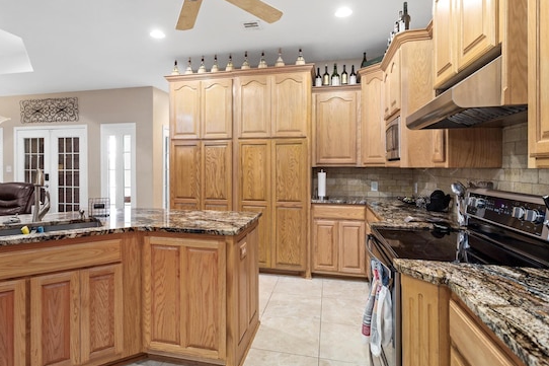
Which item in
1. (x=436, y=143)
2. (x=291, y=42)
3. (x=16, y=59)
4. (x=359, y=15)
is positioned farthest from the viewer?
(x=16, y=59)

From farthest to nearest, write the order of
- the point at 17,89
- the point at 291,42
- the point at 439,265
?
the point at 17,89
the point at 291,42
the point at 439,265

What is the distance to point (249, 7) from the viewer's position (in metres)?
2.05

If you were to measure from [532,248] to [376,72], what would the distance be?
2604 millimetres

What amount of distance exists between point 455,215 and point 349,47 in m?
2.36

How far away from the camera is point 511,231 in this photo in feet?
5.56

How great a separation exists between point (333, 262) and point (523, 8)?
2.92 meters

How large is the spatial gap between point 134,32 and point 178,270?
9.35ft

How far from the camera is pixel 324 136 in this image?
3.90 meters

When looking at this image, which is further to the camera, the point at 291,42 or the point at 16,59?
the point at 16,59

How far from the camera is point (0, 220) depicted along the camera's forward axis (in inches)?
80.7

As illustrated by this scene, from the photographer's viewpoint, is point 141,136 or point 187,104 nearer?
point 187,104

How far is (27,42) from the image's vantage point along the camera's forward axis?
3.53 metres

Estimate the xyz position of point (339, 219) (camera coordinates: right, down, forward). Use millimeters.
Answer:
(757, 427, 3636)

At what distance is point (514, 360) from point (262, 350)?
5.73 feet

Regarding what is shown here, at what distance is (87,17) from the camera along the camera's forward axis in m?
2.96

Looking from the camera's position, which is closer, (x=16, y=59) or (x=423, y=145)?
(x=423, y=145)

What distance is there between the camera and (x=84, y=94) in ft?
17.9

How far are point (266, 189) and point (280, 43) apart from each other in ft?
5.89

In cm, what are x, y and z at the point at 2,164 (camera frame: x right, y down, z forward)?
(-551, -37, 576)

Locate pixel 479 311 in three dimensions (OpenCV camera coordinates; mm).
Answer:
(571, 359, 897)

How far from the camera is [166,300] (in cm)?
192

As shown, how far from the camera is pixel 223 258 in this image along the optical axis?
1.84 m
